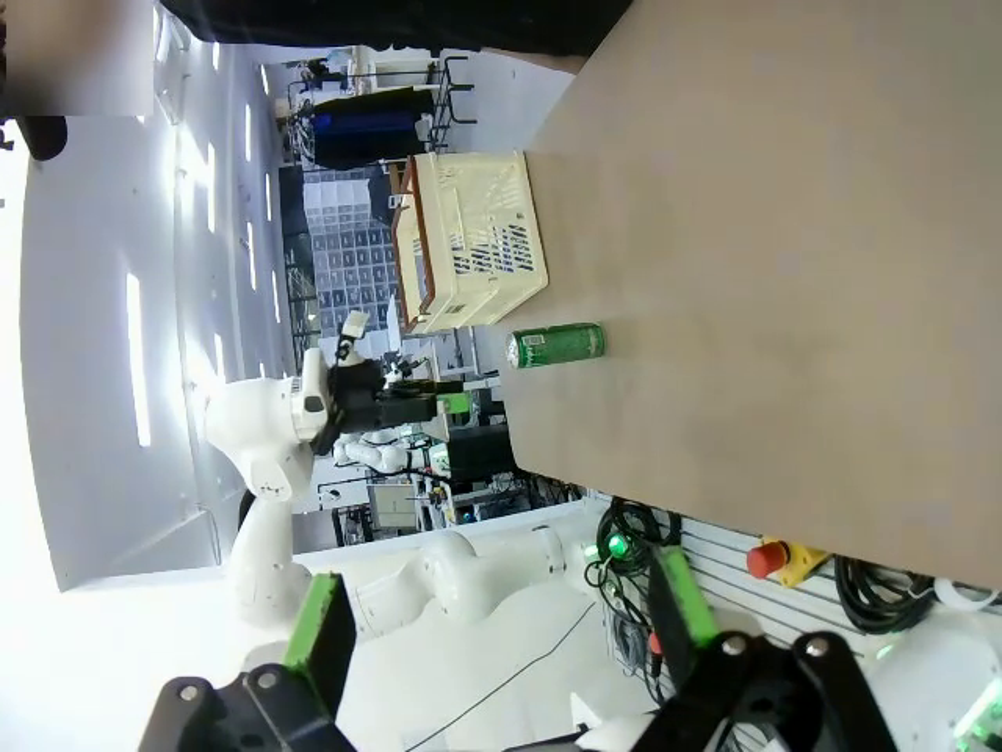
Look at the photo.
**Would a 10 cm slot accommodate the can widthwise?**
Yes.

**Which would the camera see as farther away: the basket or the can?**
That would be the basket.

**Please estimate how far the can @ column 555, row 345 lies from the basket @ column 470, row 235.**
My estimate is 29.5 cm.

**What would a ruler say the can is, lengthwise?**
14.0 cm or so.

